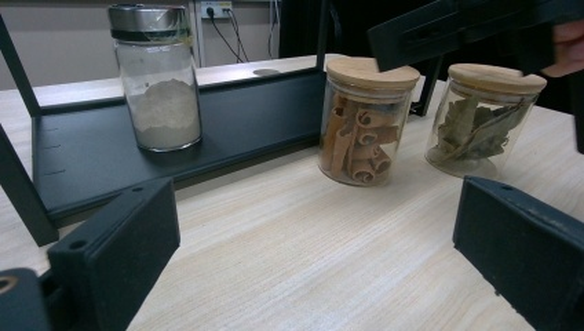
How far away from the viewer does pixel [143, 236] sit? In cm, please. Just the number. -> 7.4
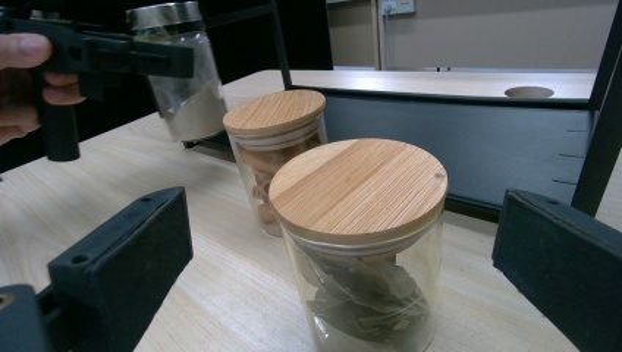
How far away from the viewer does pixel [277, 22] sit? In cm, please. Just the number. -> 50.7
